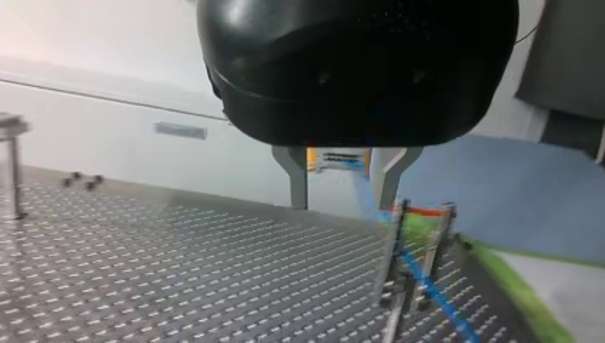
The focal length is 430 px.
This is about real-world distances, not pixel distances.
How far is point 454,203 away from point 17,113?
1.00m

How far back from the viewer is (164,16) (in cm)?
118.1

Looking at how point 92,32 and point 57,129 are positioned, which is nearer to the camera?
point 57,129

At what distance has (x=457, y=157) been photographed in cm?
99.9

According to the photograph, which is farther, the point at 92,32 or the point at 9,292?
the point at 92,32

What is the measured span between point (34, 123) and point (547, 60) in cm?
132.7

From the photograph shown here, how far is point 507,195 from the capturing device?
88.3 centimetres

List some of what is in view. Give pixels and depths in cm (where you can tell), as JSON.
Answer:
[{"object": "blue cable", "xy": [440, 299]}, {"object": "clip post", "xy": [397, 242], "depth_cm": 22.4}]

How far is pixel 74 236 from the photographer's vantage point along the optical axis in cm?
45.1

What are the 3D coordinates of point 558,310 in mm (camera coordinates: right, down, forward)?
(286, 143, 495)

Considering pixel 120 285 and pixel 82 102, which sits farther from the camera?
pixel 82 102

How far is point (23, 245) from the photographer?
417mm

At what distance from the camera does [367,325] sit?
0.40 metres

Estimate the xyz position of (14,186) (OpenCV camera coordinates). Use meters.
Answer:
(-0.306, 0.001, 0.455)

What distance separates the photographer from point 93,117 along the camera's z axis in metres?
1.03

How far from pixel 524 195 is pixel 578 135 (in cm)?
49.5

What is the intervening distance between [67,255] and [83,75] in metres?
0.91

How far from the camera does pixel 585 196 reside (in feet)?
3.02
